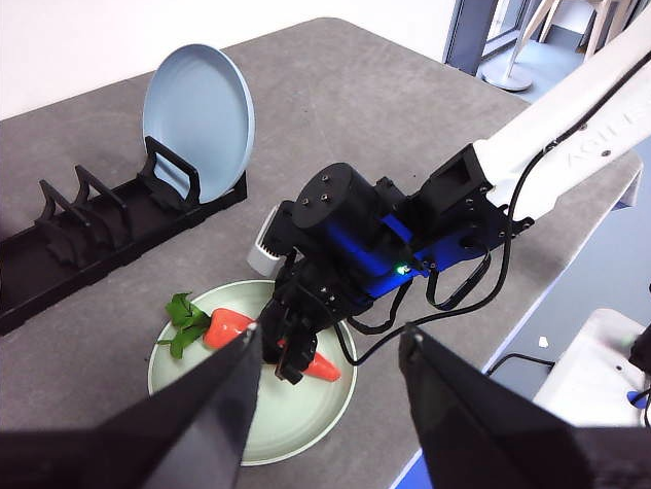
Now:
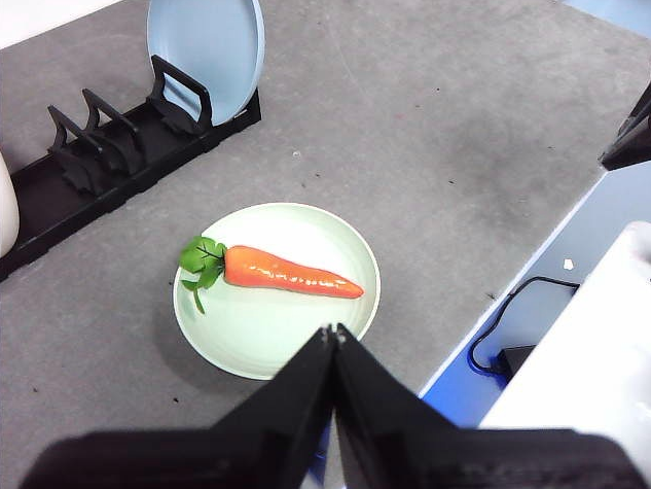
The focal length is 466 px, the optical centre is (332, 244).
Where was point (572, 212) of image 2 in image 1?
[540, 298]
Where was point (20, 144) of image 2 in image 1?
[7, 214]
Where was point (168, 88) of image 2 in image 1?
[159, 166]
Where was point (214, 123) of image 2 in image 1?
[201, 200]
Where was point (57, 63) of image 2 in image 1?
[52, 137]
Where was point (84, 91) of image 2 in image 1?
[76, 167]
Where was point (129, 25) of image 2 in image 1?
[125, 104]
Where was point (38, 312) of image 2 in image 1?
[8, 386]
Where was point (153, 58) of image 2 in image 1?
[147, 138]
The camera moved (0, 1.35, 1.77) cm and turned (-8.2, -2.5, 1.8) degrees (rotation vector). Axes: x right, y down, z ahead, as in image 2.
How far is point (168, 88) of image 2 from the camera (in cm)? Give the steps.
In image 1: (159, 166)
Lens distortion: small
Without the rotation = (159, 166) rotated by (8.2, 2.5, -1.8) degrees = (173, 102)
Disparity in y = 102 - 88 = 14 px
Pixels from centre = 102 - 244 = -142 px
Depth = (focal length * move down - pixels from centre * move ahead) / disparity = (466 * 1.35 - (-142) * 1.77) / 14 = (629.1 - (-251.34)) / 14 = 880.44 / 14 = 62.9 cm
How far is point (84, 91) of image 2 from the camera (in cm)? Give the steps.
In image 1: (76, 167)
Lens distortion: small
Without the rotation = (76, 167) rotated by (8.2, 2.5, -1.8) degrees = (91, 107)
Disparity in y = 107 - 91 = 16 px
Pixels from centre = 107 - 244 = -137 px
Depth = (focal length * move down - pixels from centre * move ahead) / disparity = (466 * 1.35 - (-137) * 1.77) / 16 = (629.1 - (-242.49)) / 16 = 871.59 / 16 = 54.5 cm
